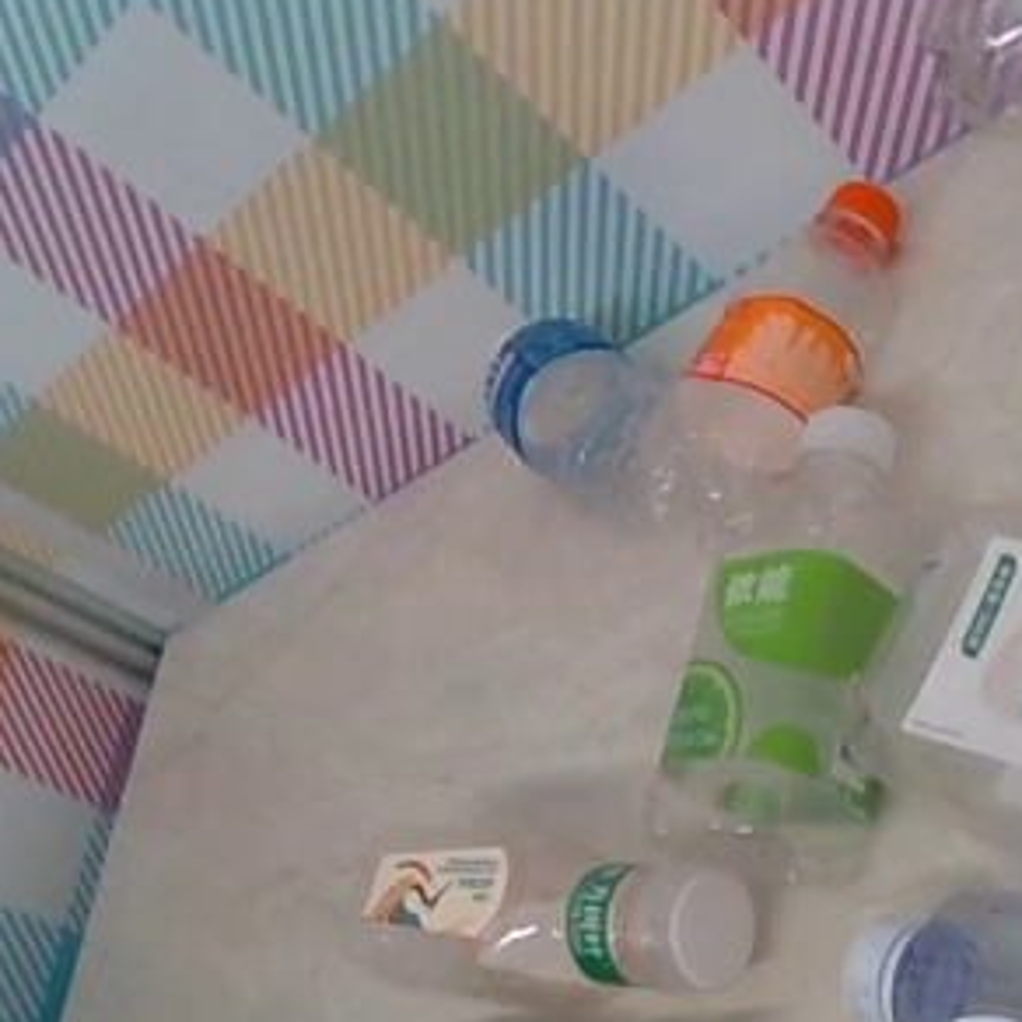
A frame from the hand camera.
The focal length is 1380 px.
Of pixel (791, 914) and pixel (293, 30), pixel (293, 30) is higher.
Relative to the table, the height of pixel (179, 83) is 21.9 cm.
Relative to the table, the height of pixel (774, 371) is 4.6 cm.
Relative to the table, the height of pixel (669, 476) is 5.3 cm.
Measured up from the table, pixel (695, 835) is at 4.8 cm.
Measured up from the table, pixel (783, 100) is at 4.8 cm.
